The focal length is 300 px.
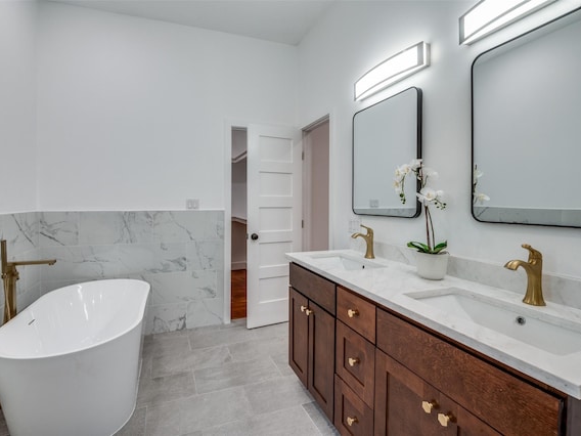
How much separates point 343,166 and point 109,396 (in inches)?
85.1

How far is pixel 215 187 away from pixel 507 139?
2.45 metres

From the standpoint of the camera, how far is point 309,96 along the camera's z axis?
3.13m

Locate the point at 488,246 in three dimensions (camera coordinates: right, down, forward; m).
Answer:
(0.89, 0.13, 1.41)

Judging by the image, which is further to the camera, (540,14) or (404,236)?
(404,236)

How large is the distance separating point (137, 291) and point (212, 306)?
2.81ft

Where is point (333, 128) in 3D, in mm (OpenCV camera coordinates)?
(370, -773, 2648)

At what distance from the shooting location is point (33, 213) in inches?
97.3

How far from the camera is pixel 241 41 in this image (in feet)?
10.4

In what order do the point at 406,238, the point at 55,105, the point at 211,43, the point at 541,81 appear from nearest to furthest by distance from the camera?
the point at 541,81 < the point at 406,238 < the point at 55,105 < the point at 211,43

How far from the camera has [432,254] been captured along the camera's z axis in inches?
57.5

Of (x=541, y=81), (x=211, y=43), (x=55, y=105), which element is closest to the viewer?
(x=541, y=81)

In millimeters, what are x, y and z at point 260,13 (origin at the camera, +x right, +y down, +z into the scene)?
(-282, -1878, 2794)

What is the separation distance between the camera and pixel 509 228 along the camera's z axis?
1.33 meters

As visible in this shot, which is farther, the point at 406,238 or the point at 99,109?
the point at 99,109

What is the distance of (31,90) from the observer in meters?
2.44

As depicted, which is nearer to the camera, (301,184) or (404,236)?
(404,236)

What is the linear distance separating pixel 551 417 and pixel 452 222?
3.26ft

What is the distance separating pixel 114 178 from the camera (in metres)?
2.77

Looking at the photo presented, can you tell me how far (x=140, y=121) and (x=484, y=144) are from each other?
2.76m

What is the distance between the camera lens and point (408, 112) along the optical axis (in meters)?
1.84

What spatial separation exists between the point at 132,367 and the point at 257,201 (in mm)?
1845

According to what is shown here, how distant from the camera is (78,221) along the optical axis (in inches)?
105
